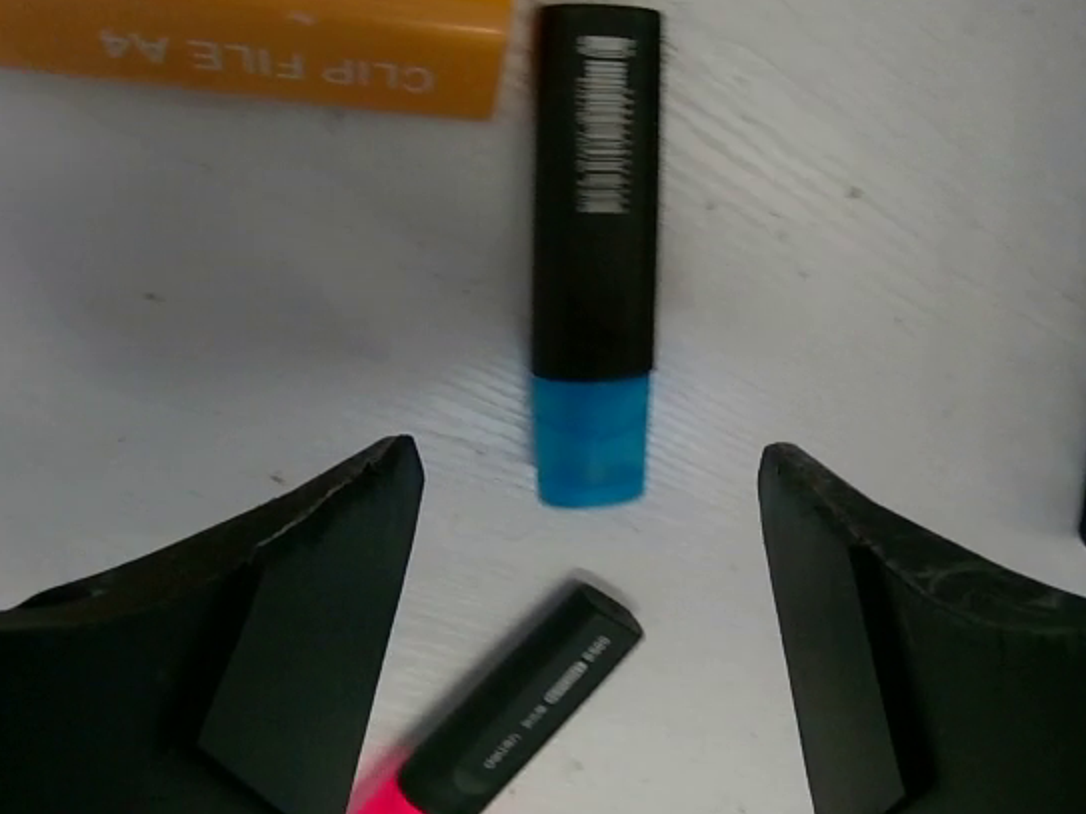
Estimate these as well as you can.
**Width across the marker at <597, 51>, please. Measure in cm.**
2.4 cm

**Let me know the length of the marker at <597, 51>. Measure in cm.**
10.4 cm

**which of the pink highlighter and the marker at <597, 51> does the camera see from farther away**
the pink highlighter

